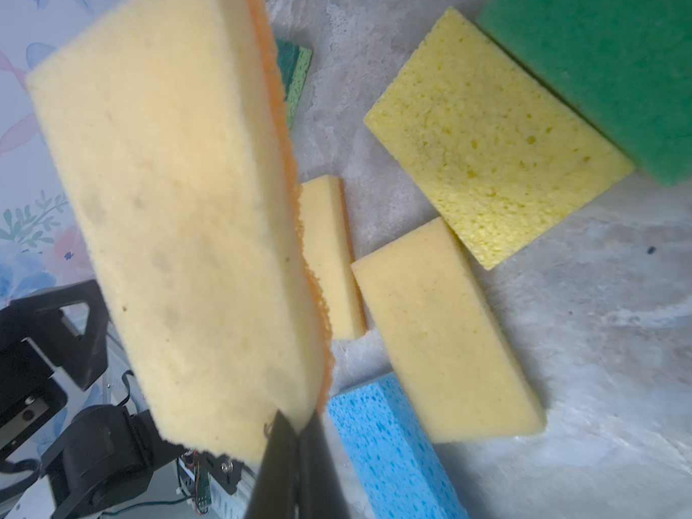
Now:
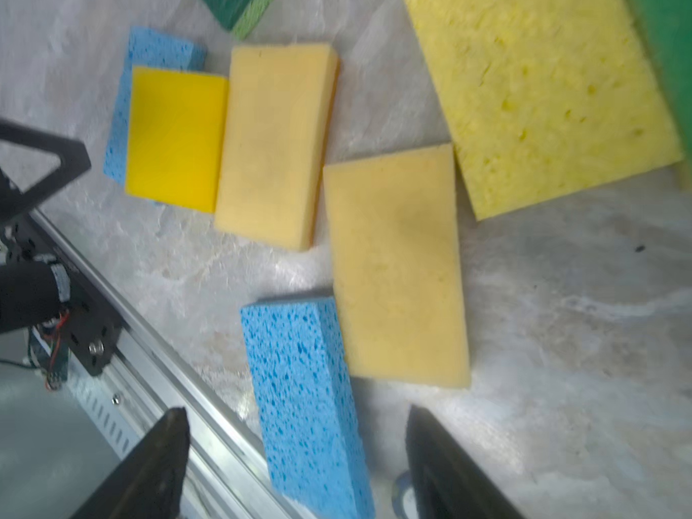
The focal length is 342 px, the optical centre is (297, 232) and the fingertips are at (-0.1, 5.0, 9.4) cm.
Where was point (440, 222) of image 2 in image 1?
[455, 282]
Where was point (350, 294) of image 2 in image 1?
[406, 365]
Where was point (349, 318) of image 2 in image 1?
[413, 387]
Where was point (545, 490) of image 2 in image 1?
out of view
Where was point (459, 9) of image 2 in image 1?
[408, 119]
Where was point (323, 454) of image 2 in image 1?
out of view
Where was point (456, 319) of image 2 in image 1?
[503, 365]
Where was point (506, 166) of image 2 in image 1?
[490, 220]
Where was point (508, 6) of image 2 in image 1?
[442, 105]
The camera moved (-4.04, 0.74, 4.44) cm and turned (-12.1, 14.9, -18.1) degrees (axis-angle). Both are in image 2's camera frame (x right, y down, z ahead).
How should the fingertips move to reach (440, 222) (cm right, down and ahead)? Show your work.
Same point in image 1: (455, 282)
Lens distortion: small
Corrected for the turn = (455, 282) rotated by (12.1, -14.9, 18.1) degrees = (346, 238)
Disparity in x = 346 − 440 = -94 px
Pixels from centre = 346 − 297 = 49 px
Depth = (focal length × move right − pixels from centre × move ahead) ÷ disparity = (342 × (-4.04) − 49 × 4.44) ÷ (-94) = (-1381.68 − 217.56) ÷ (-94) = -1599.24 ÷ (-94) = 17.0 cm
Right of the camera = (x − centre x) × depth ÷ focal length = (440 − 297) × 17.0 ÷ 342 = 7.1 cm
Down from the camera = (y − centre y) × depth ÷ focal length = (222 − 232) × 17.0 ÷ 342 = -0.5 cm
Offset = (right, down, depth) − fingertips = (7.1, -0.5, 17.0) − (-0.1, 5.0, 9.4) = (7.2, -5.5, 7.6) cm
Is that point where the fingertips would close? no
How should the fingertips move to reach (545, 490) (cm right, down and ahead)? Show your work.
Same point in image 1: out of view, so can't triangulate
Estimated depth ≈ 17.4 cm
Right of the camera ≈ 12.8 cm
Down from the camera ≈ 12.4 cm
Offset = (right, down, depth) − fingertips = (12.8, 12.4, 17.4) − (-0.1, 5.0, 9.4) = (12.9, 7.4, 8.0) cm
Is that point where the fingertips would close? no
